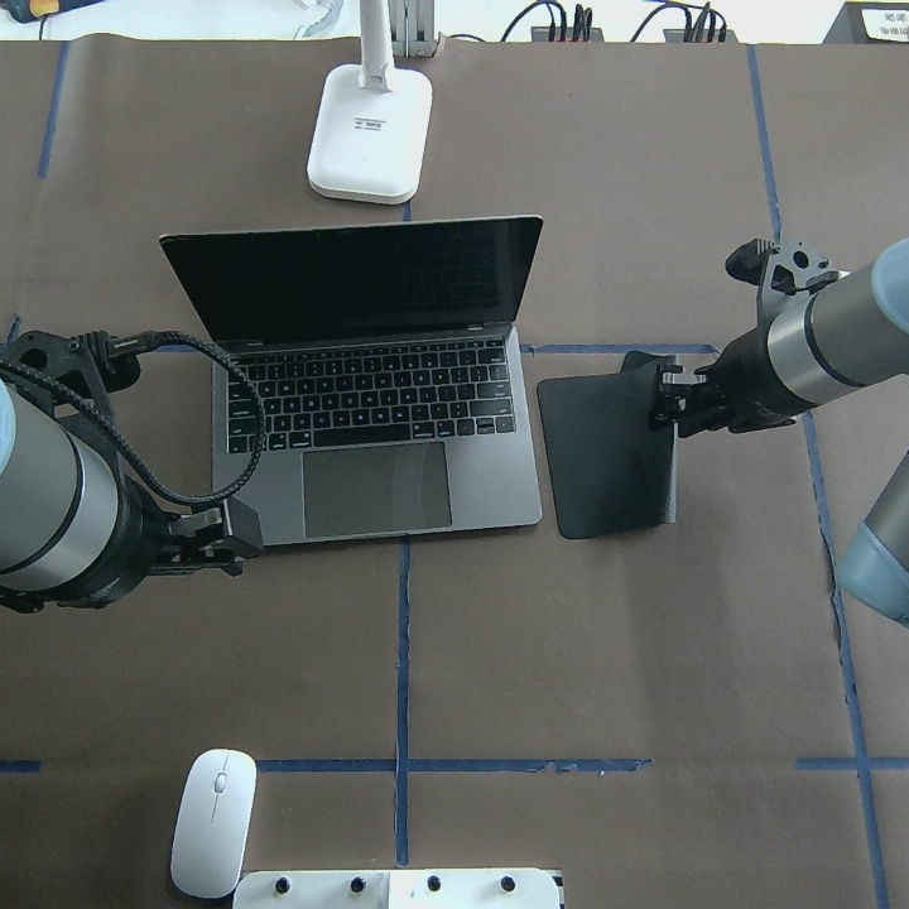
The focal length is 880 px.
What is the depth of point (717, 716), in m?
0.77
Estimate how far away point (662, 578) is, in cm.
81.8
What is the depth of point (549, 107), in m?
1.01
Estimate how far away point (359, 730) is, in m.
0.77
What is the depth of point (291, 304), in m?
0.90
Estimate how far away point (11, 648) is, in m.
0.79
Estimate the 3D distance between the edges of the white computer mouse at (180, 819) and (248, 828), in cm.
5.6
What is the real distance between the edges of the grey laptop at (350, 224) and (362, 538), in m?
0.34
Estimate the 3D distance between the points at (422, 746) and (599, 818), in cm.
15.9
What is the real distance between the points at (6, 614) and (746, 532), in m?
0.69
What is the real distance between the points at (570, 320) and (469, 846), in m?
0.51
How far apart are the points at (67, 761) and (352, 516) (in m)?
0.32
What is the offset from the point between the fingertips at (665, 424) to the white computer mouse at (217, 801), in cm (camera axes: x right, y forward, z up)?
-39.4, -10.7, -31.0
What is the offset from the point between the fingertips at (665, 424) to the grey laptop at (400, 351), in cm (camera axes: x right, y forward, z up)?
-25.0, 6.4, 7.6
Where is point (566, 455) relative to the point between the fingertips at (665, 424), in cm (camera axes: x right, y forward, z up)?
-8.8, 3.0, -2.8
